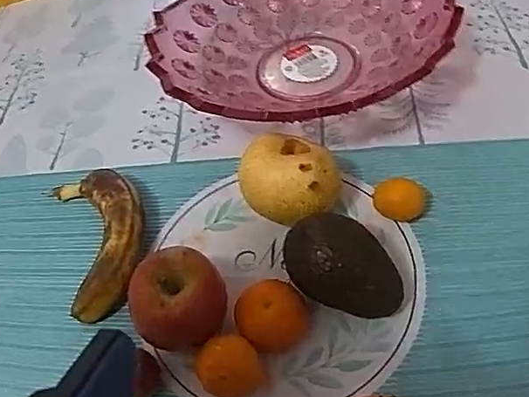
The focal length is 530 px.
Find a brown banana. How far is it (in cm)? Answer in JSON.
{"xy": [113, 247], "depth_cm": 35.4}
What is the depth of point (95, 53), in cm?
54.8
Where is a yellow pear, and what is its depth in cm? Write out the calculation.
Position in the image: (288, 174)
Endpoints: (241, 157), (339, 202)
Size in pixels = sqrt((339 - 241)^2 + (202 - 157)^2) = 108 px
Actual size ≈ 7.4 cm
Depth = focal length * actual size / size in pixels = 530 * 7.4 / 108 = 36.3 cm
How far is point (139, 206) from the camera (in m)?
0.387
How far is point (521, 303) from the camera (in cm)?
34.0
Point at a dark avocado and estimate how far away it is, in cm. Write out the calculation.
Position in the image: (343, 264)
Endpoints: (284, 242), (403, 284)
Size in pixels = sqrt((403 - 284)^2 + (284 - 242)^2) = 126 px
Actual size ≈ 8.0 cm
Depth = focal length * actual size / size in pixels = 530 * 8.0 / 126 = 33.7 cm
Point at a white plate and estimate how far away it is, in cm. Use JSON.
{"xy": [388, 359], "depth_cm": 32.5}
